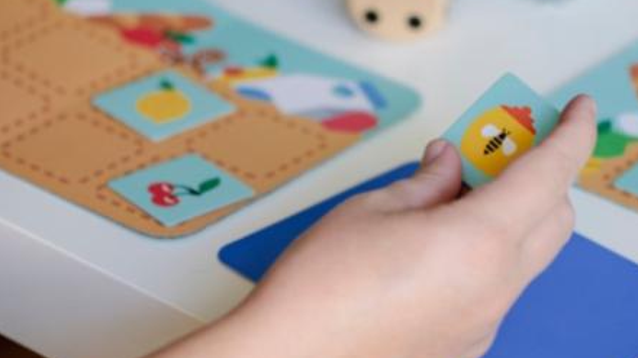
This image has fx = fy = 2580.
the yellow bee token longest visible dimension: 1.4 inches
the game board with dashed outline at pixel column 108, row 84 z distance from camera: 39.3 inches
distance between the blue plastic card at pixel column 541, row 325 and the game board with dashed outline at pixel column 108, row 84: 8.9 inches
